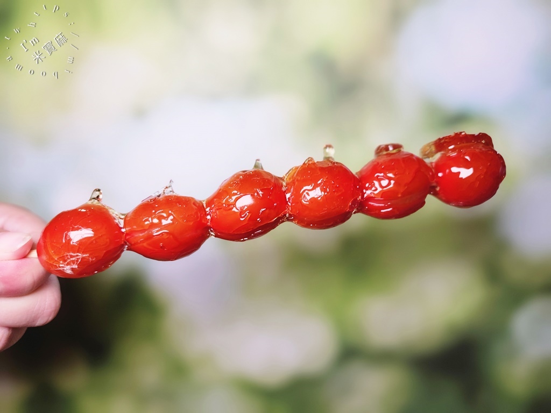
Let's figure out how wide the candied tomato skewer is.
My estimate is 1.0 inches.

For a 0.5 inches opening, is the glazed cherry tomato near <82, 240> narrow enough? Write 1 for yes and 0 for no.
0

